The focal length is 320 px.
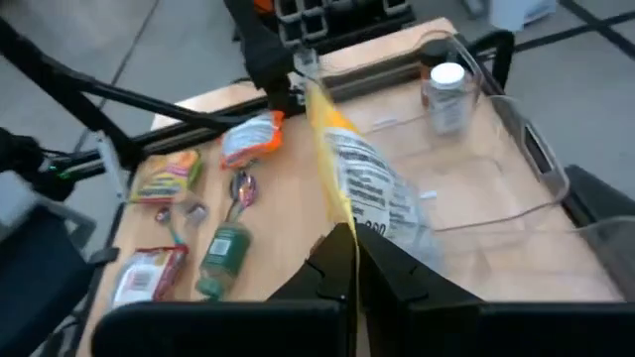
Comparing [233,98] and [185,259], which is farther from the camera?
[233,98]

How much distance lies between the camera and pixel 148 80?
2.77 metres

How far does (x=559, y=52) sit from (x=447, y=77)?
1790 mm

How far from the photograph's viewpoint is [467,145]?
509mm

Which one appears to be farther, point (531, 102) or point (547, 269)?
point (531, 102)

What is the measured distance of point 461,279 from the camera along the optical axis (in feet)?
1.29

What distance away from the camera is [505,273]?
38.4 cm

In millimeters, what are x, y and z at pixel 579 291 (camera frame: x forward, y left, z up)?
(351, -288, -122)

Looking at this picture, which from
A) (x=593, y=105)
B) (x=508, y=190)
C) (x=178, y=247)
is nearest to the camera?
(x=508, y=190)

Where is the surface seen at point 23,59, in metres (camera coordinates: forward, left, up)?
(0.515, 0.478, 0.195)

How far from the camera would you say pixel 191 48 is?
2.91 metres

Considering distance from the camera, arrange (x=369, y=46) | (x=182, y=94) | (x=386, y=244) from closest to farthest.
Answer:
(x=386, y=244), (x=369, y=46), (x=182, y=94)

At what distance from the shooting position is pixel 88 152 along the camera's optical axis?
0.78 metres

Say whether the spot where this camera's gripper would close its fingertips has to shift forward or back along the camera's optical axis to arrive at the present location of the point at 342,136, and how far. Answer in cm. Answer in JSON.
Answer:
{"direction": "forward", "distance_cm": 2.1}

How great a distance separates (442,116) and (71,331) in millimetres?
674

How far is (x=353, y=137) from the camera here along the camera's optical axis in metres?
0.13

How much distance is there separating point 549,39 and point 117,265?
229.5cm

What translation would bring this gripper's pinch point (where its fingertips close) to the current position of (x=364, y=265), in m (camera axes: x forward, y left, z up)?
(-0.025, -0.001, -0.004)

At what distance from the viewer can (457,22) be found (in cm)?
209.1

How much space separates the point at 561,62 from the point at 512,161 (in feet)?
5.51

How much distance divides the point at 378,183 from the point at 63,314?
1294 millimetres

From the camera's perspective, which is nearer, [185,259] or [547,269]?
[547,269]

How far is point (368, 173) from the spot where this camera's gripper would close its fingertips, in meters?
0.03

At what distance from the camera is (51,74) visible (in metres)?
0.54

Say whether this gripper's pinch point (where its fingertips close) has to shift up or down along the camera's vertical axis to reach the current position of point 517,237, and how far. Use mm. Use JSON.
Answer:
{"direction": "down", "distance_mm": 54}

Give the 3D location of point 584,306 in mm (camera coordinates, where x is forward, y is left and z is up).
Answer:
(34, -29, -14)

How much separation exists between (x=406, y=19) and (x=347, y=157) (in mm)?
2273
